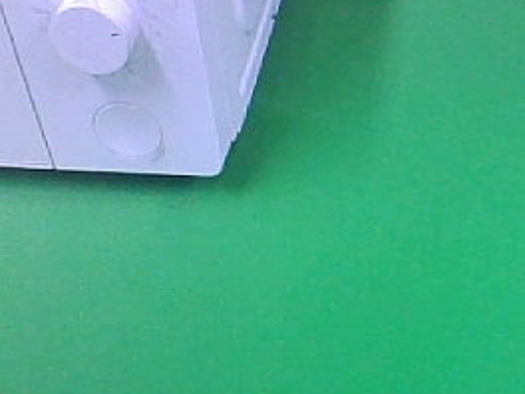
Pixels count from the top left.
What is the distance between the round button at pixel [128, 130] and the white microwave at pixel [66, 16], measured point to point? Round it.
Approximately 7 centimetres.

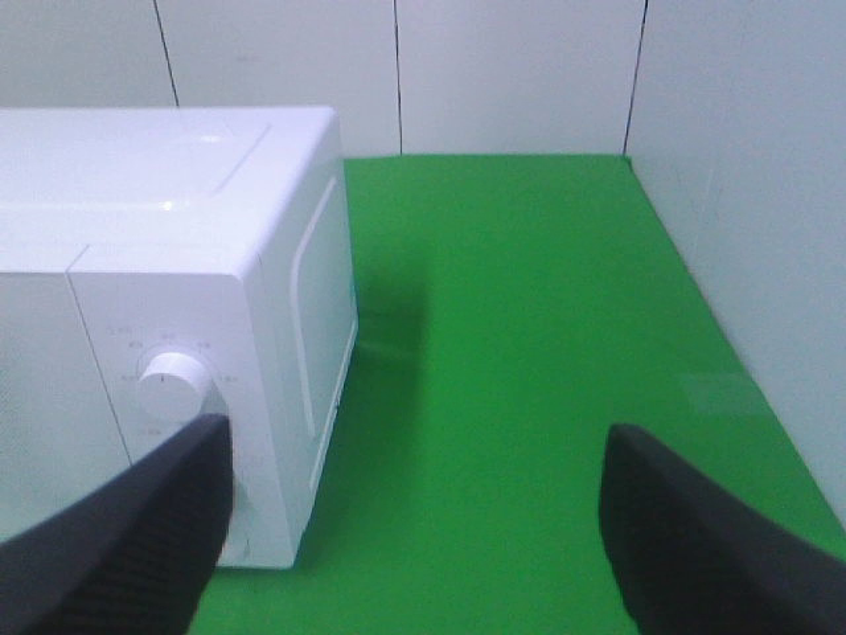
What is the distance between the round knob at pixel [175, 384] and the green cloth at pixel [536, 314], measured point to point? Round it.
Approximately 44 centimetres.

